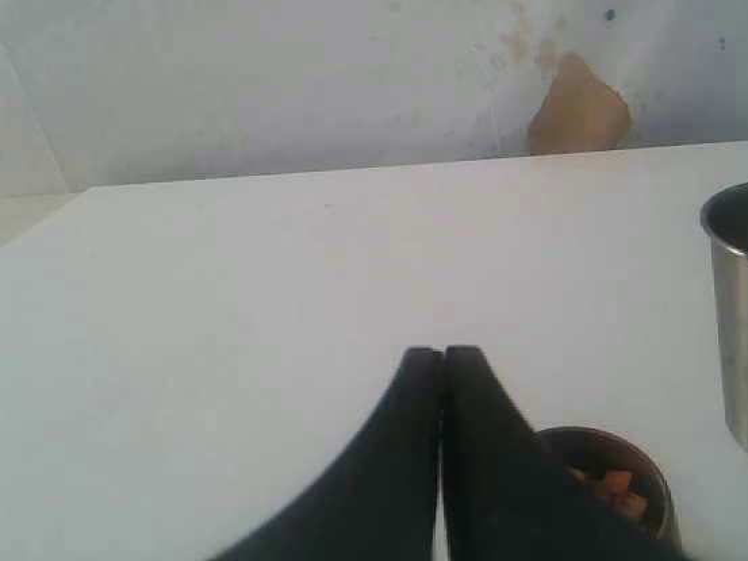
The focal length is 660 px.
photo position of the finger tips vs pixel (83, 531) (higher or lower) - Higher
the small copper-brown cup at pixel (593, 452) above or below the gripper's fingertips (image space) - Below
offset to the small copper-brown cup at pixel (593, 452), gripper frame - Right by 6.4 cm, down by 11.7 cm, forward by 11.9 cm
